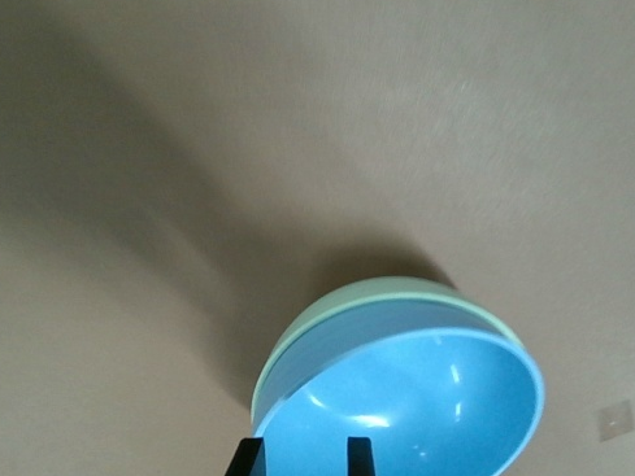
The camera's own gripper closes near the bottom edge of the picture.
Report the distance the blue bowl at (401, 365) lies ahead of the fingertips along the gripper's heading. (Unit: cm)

10.6

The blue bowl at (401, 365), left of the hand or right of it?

right

